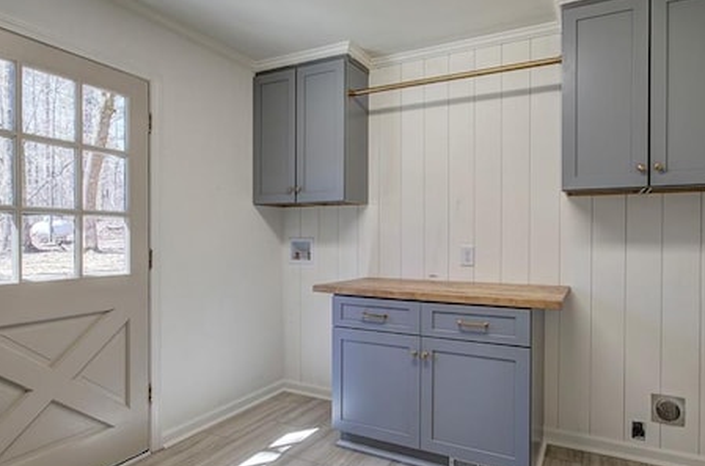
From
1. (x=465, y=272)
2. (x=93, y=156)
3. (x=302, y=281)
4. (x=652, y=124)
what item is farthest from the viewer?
(x=302, y=281)

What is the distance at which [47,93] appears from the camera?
212 cm

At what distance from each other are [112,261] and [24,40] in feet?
3.45

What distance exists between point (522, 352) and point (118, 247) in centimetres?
211

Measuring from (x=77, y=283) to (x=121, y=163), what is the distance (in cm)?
65

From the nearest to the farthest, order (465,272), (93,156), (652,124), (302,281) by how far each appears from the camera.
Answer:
(652,124), (93,156), (465,272), (302,281)

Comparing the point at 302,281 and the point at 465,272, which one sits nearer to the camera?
the point at 465,272

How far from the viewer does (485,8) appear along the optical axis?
2.35 meters

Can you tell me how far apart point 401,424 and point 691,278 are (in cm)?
168

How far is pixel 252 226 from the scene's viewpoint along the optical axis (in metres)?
3.24

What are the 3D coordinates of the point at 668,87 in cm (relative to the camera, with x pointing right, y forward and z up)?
(145, 189, 67)

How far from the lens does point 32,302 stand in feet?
6.67

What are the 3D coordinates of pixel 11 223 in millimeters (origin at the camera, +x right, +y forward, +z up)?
(-1421, 1970, 37)

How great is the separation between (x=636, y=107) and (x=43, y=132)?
2725mm

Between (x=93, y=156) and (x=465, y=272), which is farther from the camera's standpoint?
(x=465, y=272)

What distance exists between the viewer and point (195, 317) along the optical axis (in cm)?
280

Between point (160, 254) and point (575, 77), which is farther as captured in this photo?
point (160, 254)

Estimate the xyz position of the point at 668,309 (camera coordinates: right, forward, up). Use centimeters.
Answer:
(165, 213, -40)

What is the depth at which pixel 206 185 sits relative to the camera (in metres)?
2.89

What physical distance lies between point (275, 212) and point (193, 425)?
1.56 meters

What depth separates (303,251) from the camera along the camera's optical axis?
3.40m

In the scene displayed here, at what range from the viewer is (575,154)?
2.10 metres

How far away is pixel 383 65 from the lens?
3.07 metres
